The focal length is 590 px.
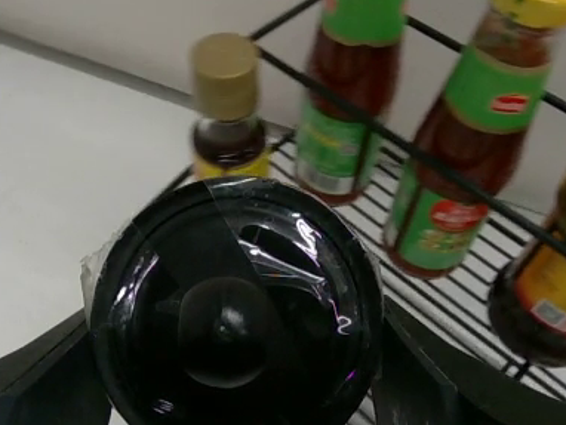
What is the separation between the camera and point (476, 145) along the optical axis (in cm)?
26.4

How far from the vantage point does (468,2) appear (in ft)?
1.50

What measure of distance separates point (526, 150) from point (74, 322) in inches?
19.49

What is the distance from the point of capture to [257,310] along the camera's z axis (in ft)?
0.38

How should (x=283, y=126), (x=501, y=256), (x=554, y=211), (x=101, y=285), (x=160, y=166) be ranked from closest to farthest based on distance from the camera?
(x=101, y=285) < (x=554, y=211) < (x=501, y=256) < (x=160, y=166) < (x=283, y=126)

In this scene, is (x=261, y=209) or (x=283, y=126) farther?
(x=283, y=126)

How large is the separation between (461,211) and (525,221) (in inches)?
1.58

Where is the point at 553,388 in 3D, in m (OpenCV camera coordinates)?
(0.213, 0.139, 0.460)

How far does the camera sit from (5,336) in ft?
1.54

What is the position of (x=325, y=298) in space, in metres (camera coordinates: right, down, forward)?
(0.009, 0.018, 0.119)

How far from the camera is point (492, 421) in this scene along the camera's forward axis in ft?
0.23

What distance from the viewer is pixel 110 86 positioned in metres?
0.64

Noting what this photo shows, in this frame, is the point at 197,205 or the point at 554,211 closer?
the point at 197,205

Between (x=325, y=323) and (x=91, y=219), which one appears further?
(x=91, y=219)

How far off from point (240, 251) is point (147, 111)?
532mm

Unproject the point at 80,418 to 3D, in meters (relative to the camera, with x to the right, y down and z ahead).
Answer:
(-0.039, 0.040, 0.111)

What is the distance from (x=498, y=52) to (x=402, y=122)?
1.103 feet

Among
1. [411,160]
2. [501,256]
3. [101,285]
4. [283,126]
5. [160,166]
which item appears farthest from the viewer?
[283,126]

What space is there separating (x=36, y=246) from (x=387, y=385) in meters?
0.47

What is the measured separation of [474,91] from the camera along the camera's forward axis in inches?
9.76

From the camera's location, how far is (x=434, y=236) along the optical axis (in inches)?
12.37

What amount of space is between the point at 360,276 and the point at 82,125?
1.794ft

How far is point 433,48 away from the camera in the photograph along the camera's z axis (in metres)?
0.50
